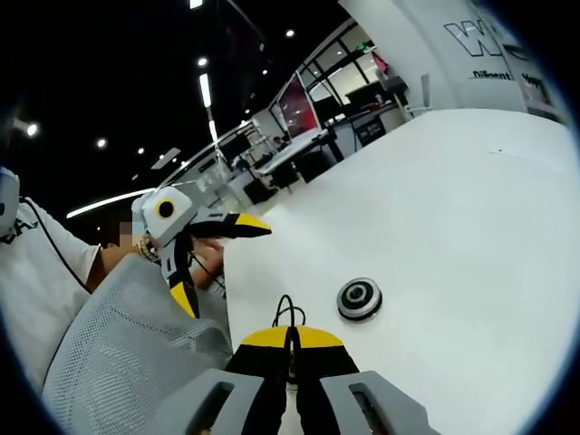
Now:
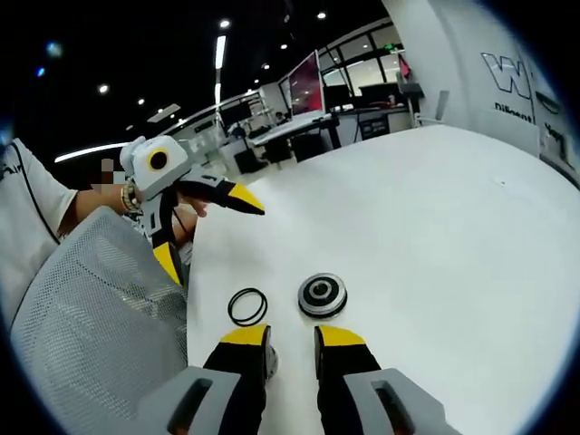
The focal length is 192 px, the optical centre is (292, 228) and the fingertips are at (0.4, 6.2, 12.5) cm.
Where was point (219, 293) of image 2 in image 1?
[259, 317]
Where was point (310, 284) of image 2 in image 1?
[346, 290]
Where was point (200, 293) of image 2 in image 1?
[240, 320]
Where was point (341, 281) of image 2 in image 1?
[374, 282]
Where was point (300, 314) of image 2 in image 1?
[341, 319]
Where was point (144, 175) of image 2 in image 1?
[156, 225]
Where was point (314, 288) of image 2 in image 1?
[351, 293]
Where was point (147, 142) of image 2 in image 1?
[152, 195]
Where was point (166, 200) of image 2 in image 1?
[180, 245]
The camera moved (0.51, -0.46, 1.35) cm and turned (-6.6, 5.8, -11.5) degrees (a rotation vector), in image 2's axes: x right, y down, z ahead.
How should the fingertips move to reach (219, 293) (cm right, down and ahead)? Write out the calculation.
Same point in image 1: (259, 317)
Lens distortion: too large to triangulate
Depth by eye ≈ 21.4 cm
Right of the camera ≈ -8.9 cm
Down from the camera ≈ 7.9 cm
Offset = (right, down, depth) − fingertips = (-8.9, 7.9, 21.4) − (0.4, 6.2, 12.5) = (-9.3, 1.7, 8.9) cm
Between the fingers? no
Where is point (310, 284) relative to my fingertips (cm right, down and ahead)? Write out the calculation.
Same point in image 1: (346, 290)
Lens distortion: too large to triangulate
Depth by eye ≈ 16.8 cm
Right of the camera = (x − centre x) × depth / focal length = (310 − 292) × 16.8 / 192 = 1.6 cm
Down from the camera = (y − centre y) × depth / focal length = (284 − 228) × 16.8 / 192 = 4.9 cm
Offset = (right, down, depth) − fingertips = (1.6, 4.9, 16.8) − (0.4, 6.2, 12.5) = (1.2, -1.3, 4.3) cm
Between the fingers? no
